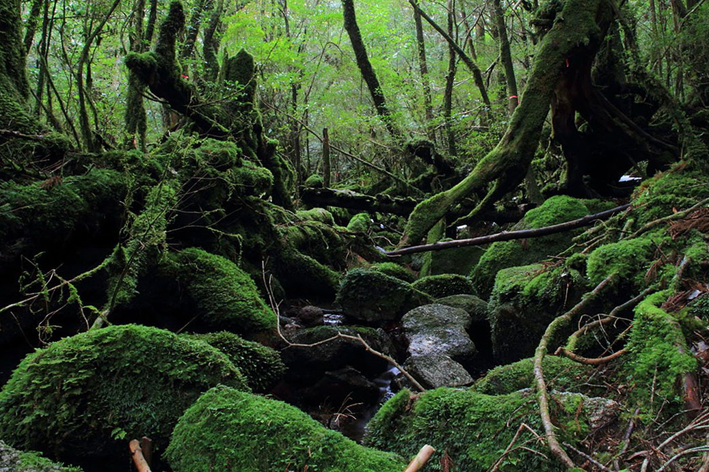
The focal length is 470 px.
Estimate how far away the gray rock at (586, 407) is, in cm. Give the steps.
Edges: (551, 398), (618, 411)
Actual size: about 37.2 cm
Size in the image = sqrt((618 - 551)^2 + (411 - 398)^2) = 68 px
Depth = focal length * actual size / size in the image = 470 * 37.2 / 68 = 257.1 cm
